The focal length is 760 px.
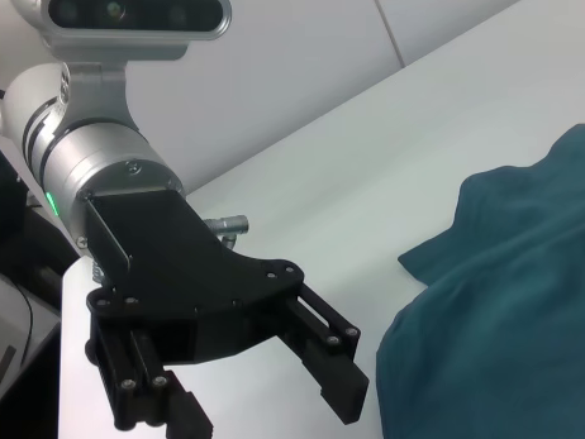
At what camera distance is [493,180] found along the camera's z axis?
540mm

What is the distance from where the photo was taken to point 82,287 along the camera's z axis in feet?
2.417

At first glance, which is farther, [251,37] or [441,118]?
[251,37]

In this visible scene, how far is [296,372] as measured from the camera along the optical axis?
47.3 centimetres

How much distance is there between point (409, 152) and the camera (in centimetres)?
64.1

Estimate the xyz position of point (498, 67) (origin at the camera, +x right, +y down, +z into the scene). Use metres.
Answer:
(0.186, -0.137, 0.696)

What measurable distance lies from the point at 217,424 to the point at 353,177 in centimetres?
26.2

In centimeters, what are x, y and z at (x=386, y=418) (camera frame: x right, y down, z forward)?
(4.9, 10.3, 39.6)

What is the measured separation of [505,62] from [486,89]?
45 mm

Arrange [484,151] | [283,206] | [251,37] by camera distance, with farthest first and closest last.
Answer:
[251,37]
[283,206]
[484,151]

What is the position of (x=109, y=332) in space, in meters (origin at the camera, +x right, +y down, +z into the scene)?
(-0.066, 0.041, 0.280)

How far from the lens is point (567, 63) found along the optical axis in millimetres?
636

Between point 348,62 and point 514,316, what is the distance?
46.7 cm

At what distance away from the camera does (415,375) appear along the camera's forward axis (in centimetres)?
41.1

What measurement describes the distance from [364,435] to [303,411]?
0.163ft

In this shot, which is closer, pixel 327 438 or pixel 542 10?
pixel 327 438

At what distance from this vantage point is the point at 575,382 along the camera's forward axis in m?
0.357

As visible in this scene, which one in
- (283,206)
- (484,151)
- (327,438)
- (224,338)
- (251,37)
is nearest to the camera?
(224,338)

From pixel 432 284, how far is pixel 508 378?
0.348 feet

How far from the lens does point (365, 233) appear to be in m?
0.567

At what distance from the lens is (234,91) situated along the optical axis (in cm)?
79.7

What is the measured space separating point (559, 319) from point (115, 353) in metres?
0.233

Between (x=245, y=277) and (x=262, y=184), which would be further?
(x=262, y=184)
